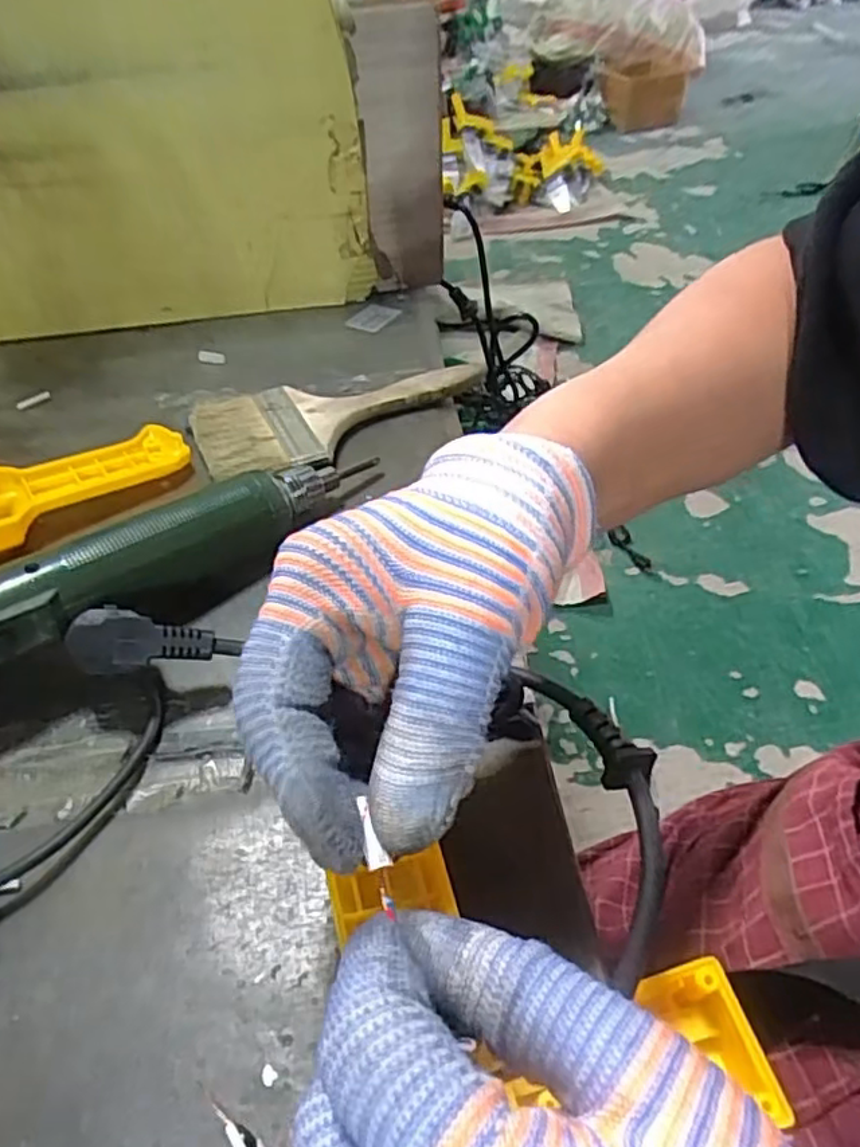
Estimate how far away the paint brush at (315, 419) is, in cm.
46.8
